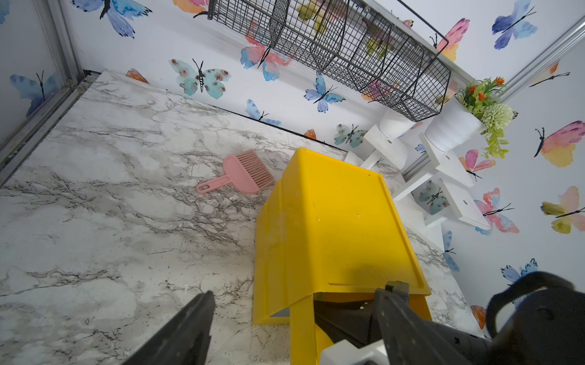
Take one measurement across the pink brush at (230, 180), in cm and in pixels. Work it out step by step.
Real size ≈ 17.6 cm
Edge pixels: (203, 194), (264, 164)
Size in pixels = sqrt((264 - 203)^2 + (194 - 164)^2) = 68 px
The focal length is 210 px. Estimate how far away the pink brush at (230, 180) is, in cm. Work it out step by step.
Distance = focal length * real size / size in pixels = 210 * 17.6 / 68 = 54.4 cm
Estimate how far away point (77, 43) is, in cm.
47.0
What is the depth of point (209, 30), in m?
0.494
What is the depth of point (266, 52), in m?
0.547
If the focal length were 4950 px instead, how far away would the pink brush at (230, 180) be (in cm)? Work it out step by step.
Distance = focal length * real size / size in pixels = 4950 * 17.6 / 68 = 1281.2 cm
